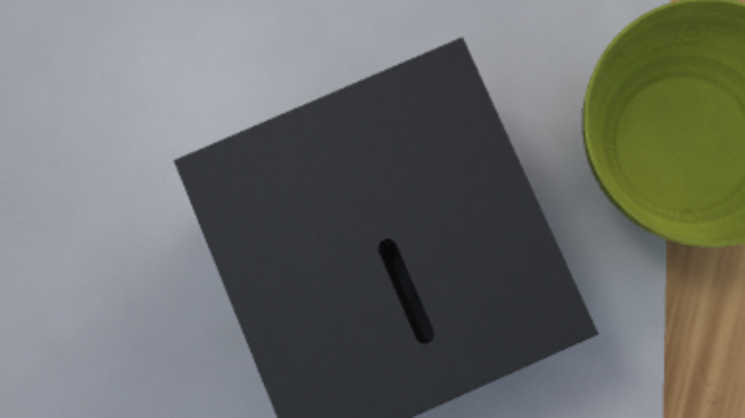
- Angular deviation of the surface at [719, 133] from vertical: 90 degrees
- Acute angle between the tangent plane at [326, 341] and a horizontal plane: 0 degrees
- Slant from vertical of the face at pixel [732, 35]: 23 degrees
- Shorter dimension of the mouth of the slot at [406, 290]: 6 millimeters
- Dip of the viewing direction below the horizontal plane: 80 degrees
